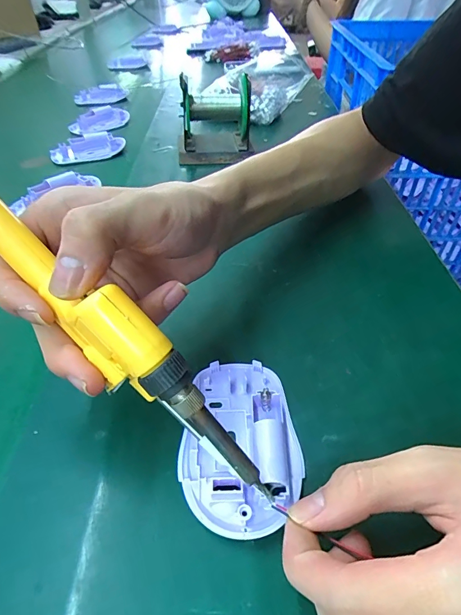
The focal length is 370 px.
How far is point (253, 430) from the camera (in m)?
0.189
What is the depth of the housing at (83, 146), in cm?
50.5
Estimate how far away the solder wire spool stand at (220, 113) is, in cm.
46.5
